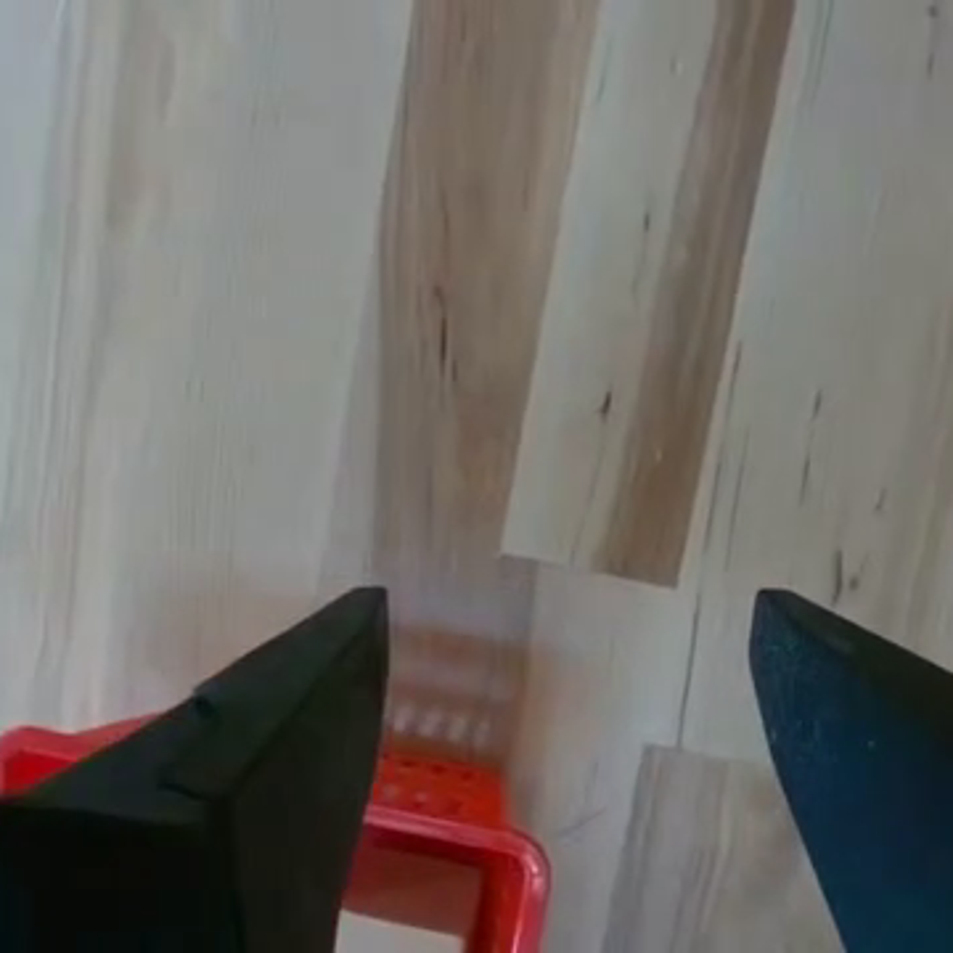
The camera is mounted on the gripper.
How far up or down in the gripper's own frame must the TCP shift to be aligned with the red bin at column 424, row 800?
Down: 6.8 centimetres

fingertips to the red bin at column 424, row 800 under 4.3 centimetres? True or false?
False

